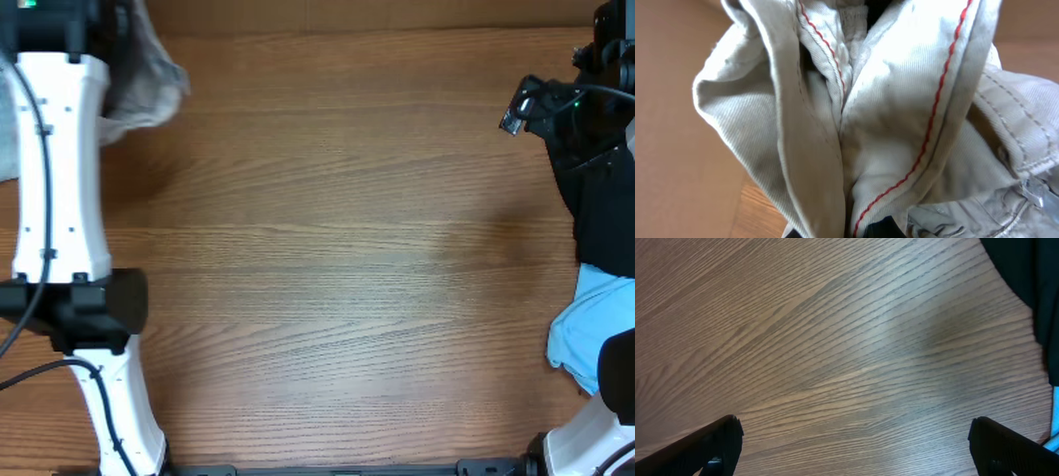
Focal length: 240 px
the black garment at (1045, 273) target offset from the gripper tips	right 17.7cm, up 3.4cm, forward 16.0cm
